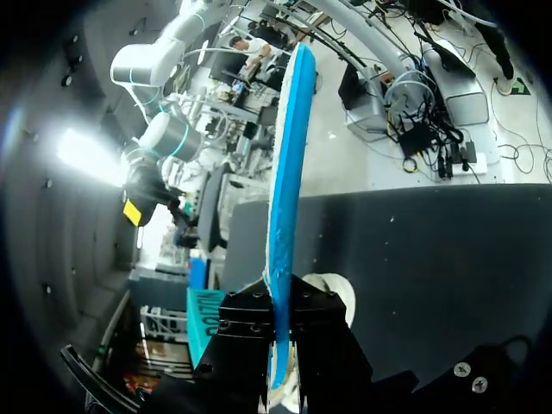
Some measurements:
- Distance, the insole near <285, 163> to the surface at <392, 313>?
Options: 10.0 centimeters | 29.9 centimeters | 14.4 centimeters | 20.8 centimeters
- 20.8 centimeters
- Could you estimate how far the insole near <285, 163> is from the camera?
Options: 3.2 centimeters | 1.6 centimeters | 0.8 centimeters | 6.7 centimeters
- 6.7 centimeters
- Find which of the surface at <392, 313> and the surface at <280, 217> lies farther from the camera.
Options: the surface at <392, 313> | the surface at <280, 217>
- the surface at <392, 313>
- Which is the more distant of the surface at <409, 290> and the surface at <264, 157>?
Options: the surface at <264, 157> | the surface at <409, 290>
- the surface at <264, 157>
- Depth estimate for the surface at <287, 169>, please.
Options: 22.5 centimeters | 6.7 centimeters | 12.3 centimeters
- 6.7 centimeters
